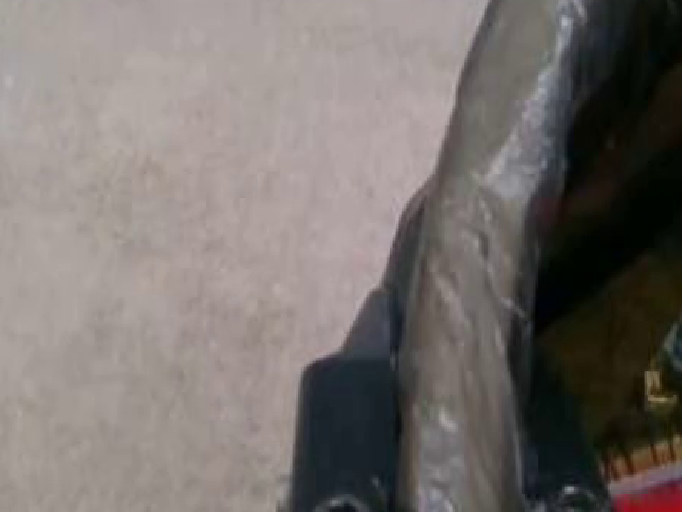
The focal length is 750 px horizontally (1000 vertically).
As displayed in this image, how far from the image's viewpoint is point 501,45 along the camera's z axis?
128 millimetres

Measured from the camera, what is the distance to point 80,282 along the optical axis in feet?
1.805

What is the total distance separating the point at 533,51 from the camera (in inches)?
4.94

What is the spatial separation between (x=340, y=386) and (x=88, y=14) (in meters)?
0.774

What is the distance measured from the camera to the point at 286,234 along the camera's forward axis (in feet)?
1.988

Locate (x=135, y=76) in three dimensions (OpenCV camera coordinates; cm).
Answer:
(-20.1, -13.1, 74.6)

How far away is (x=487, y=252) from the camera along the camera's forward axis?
114mm

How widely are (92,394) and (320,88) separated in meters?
0.365

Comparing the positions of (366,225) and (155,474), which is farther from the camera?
(366,225)

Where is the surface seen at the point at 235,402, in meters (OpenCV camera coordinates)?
(-0.069, 0.072, 0.487)

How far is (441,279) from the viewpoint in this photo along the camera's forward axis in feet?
0.372

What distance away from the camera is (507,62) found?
0.125m

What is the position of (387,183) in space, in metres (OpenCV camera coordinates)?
(0.041, -0.047, 0.664)

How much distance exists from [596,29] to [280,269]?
452 mm

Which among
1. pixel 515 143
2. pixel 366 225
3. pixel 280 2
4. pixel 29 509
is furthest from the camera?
pixel 280 2

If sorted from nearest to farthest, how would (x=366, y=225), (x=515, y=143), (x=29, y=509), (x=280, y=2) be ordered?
(x=515, y=143) → (x=29, y=509) → (x=366, y=225) → (x=280, y=2)

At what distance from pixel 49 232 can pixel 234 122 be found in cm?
19.4

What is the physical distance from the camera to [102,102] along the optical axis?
70.9 centimetres

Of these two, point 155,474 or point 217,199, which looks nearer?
point 155,474

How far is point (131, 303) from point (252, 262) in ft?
0.309

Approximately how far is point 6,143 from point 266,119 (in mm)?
227

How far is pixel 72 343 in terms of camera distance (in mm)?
510

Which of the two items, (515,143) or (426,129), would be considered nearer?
(515,143)
